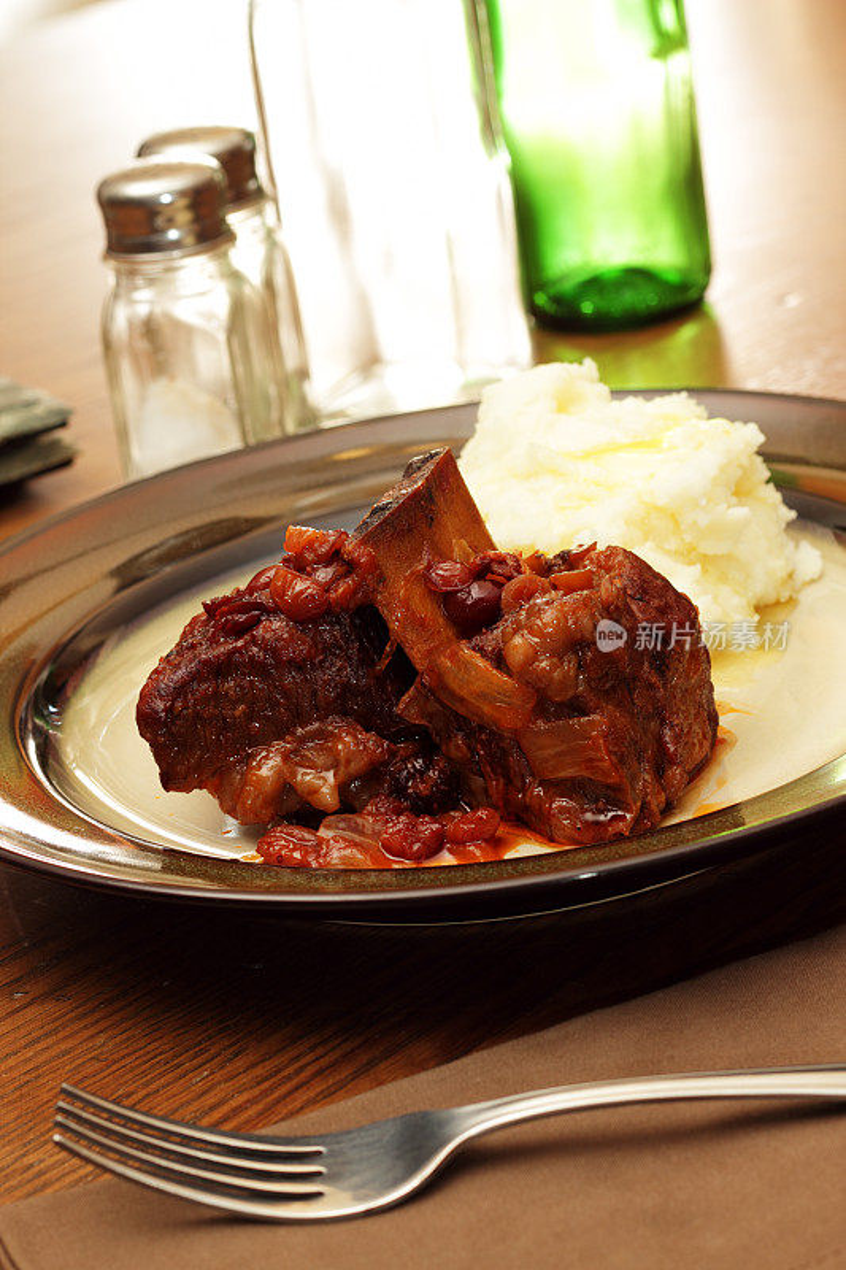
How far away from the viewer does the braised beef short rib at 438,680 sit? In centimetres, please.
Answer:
51.0 cm
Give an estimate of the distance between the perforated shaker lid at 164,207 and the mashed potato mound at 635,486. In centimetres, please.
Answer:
17.7 cm
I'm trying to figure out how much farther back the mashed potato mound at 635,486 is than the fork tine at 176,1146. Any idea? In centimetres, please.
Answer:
16.5 cm
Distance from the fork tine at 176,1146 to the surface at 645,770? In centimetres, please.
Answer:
13.0 cm
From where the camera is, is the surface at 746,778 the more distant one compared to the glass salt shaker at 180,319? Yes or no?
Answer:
no
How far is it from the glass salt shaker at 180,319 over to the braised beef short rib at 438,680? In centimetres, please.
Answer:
26.3 cm
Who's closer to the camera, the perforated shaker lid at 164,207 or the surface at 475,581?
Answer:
the surface at 475,581
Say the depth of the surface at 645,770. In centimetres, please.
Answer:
50.3 cm
